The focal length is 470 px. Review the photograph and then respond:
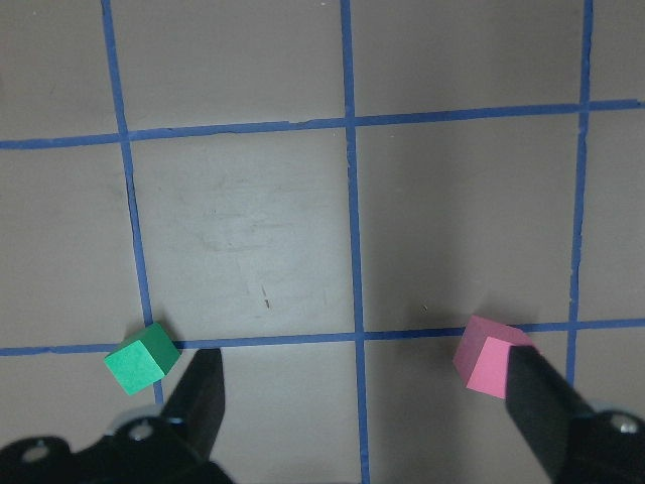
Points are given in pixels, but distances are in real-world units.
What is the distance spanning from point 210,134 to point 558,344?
450 millimetres

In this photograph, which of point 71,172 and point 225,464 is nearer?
point 71,172

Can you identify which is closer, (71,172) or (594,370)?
(71,172)

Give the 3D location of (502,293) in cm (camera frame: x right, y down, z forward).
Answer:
(19.1, 5.9, 52.4)

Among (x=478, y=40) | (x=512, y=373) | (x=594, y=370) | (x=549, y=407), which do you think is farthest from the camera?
(x=594, y=370)

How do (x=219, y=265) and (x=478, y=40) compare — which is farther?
(x=219, y=265)

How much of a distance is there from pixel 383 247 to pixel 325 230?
6.6cm

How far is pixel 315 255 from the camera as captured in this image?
51.8 centimetres

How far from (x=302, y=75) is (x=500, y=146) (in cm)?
21.7

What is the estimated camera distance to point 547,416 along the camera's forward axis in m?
0.116

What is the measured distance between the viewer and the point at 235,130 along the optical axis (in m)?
0.492

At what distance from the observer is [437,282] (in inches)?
20.55

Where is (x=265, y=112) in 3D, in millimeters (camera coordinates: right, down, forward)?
(-67, -133, 488)

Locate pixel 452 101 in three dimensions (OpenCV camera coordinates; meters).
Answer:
(0.124, -0.143, 0.483)

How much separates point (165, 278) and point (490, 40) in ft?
1.392

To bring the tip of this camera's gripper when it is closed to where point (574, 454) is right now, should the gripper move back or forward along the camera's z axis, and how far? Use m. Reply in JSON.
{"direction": "back", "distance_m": 0.068}

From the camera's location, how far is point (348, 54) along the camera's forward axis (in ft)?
1.561

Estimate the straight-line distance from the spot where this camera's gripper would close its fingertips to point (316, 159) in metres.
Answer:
0.361

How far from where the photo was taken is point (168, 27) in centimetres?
47.3

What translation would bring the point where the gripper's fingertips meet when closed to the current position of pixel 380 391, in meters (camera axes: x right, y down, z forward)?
(0.047, 0.138, 0.390)

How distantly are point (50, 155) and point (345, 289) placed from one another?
347 mm

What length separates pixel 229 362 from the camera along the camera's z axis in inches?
21.47

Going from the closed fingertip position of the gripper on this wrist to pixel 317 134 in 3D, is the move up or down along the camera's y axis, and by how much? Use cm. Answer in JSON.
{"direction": "up", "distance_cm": 14.9}

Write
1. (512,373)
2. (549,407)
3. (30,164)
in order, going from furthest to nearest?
(30,164), (512,373), (549,407)

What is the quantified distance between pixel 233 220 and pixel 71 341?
24.1 centimetres

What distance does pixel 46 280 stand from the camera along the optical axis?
0.529 m

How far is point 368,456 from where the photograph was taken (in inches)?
22.34
